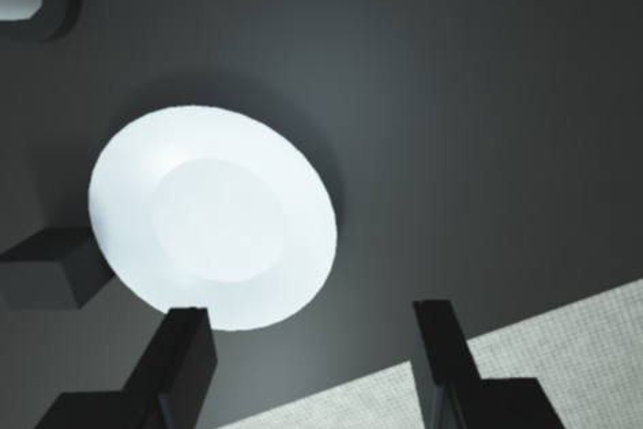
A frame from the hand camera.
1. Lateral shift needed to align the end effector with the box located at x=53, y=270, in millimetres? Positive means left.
238
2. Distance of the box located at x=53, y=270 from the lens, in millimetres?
349
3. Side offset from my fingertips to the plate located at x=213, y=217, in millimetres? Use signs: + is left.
113
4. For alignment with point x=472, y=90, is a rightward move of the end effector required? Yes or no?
Yes.
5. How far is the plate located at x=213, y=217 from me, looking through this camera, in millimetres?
391
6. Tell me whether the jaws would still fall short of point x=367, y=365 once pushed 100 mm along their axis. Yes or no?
Yes.
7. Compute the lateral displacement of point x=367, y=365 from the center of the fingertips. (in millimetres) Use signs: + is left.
-39
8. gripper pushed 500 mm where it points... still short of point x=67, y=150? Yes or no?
No.
